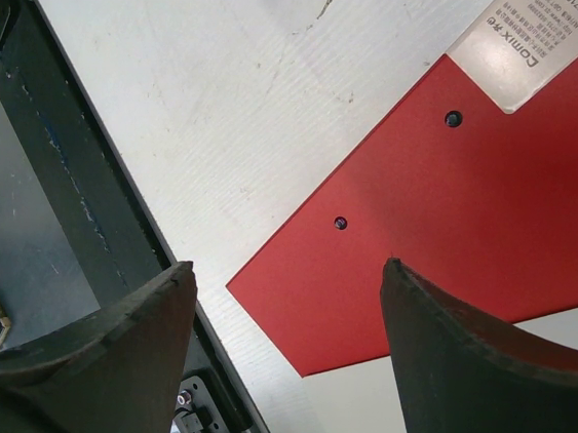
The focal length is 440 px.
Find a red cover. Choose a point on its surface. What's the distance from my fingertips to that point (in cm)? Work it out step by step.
Where the fingertips would meet: pixel (287, 271), depth ~ 14.9 cm
Red cover: pixel (548, 206), depth ~ 19.9 cm
Ahead = object depth - fingertip depth = 19.9 - 14.9 = 5.0 cm
Right of the fingertips ~ 11.8 cm
Down from the fingertips ~ -2.3 cm
Straight-line distance = sqrt(ahead**2 + right**2 + down**2) = sqrt(5.0**2 + 11.8**2 + (-2.3)**2) = 13.0 cm
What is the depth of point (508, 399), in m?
0.062
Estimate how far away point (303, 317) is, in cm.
29.9
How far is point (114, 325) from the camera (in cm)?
9.0
